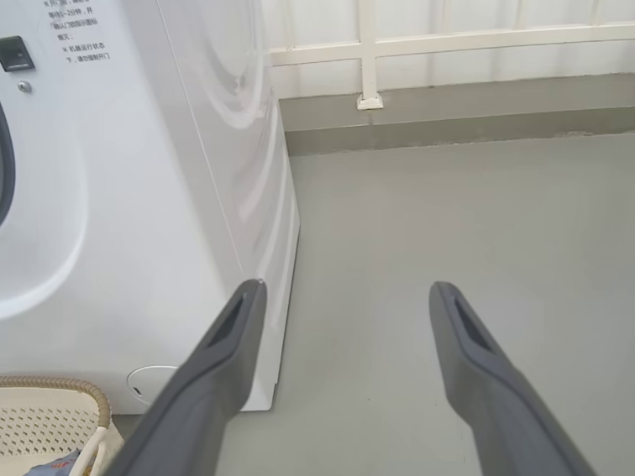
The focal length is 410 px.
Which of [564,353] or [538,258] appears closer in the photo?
[564,353]

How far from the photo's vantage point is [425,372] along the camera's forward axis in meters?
0.556

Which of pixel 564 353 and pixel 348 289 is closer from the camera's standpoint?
pixel 564 353

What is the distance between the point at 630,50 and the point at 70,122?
1.392 meters

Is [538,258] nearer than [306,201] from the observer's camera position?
Yes

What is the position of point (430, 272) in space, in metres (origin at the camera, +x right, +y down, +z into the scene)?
(0.191, 0.058, 0.701)

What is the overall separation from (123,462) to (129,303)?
1.235ft

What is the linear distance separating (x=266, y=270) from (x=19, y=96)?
32.0 centimetres

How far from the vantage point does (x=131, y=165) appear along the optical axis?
309 millimetres

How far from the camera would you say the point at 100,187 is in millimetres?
323

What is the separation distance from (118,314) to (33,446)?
272 mm

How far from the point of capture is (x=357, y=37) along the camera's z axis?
104.8 centimetres

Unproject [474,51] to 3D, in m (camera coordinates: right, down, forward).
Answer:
(0.446, -0.530, 1.139)

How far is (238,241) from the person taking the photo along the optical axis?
434mm

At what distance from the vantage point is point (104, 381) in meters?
0.493

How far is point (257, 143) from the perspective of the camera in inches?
20.79

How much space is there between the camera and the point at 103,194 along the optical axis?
327 mm

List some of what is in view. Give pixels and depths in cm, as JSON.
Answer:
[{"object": "white railing", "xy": [553, 33], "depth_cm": 96.6}]
